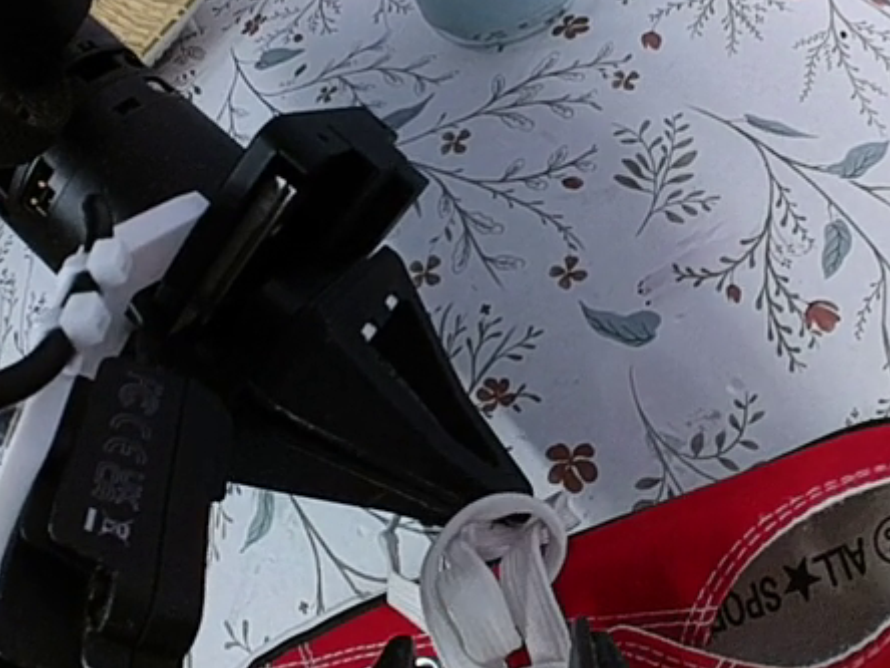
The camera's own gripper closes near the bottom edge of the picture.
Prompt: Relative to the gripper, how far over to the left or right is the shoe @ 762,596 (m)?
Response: Around 0.070 metres right.

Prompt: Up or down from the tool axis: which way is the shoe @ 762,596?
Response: Move the gripper down.

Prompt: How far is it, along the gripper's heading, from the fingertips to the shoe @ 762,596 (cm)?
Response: 4.7 centimetres in the pointing direction.

